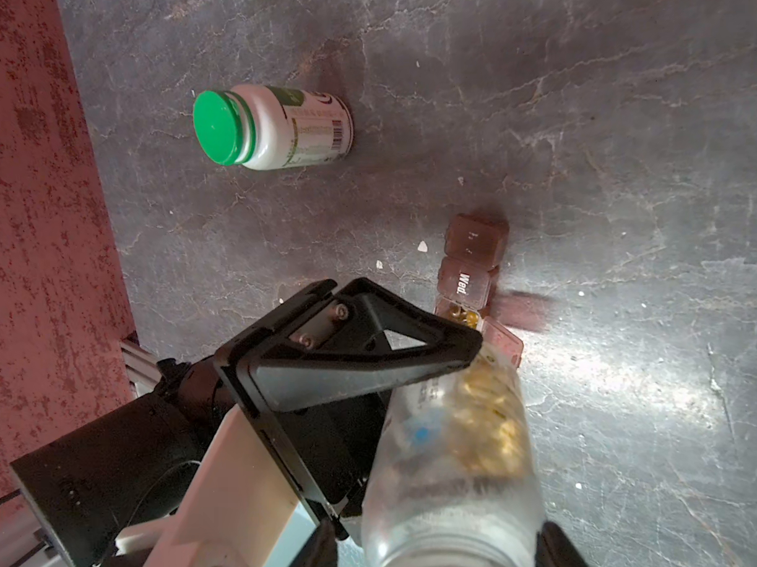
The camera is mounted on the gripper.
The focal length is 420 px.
[request] Looking at this photo directly, which side of the picture is the green cap near (218, 128) on, right or left?
[reply] left
[request] To get the green cap near (218, 128) out of the picture by the longest sideways route, do I slide it left or right?
[reply] right
